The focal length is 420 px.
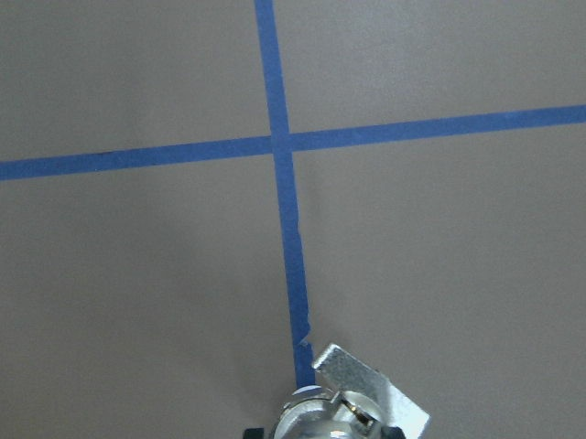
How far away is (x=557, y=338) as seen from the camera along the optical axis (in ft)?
0.749

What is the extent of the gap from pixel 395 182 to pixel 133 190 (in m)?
0.143

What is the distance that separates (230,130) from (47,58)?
10.9 centimetres

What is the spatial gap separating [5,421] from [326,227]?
0.646 feet

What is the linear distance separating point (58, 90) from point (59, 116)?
0.049 feet

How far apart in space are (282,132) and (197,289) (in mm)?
97

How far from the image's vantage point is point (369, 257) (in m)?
0.230

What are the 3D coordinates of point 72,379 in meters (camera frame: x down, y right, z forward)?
(0.083, -0.115, 0.222)

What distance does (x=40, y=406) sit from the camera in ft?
0.725

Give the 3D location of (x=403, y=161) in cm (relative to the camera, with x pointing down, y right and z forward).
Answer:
(-3.3, 6.1, 23.4)

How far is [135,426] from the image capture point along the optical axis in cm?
22.2

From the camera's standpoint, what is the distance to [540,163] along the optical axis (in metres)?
0.235

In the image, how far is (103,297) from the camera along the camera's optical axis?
22.6 cm

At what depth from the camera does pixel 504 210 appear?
23.3 cm

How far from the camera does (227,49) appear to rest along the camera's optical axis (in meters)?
0.235

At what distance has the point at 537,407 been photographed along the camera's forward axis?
0.227 metres

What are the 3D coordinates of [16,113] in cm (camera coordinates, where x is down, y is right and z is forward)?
(-5.9, -15.1, 23.1)

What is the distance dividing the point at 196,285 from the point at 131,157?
78 mm
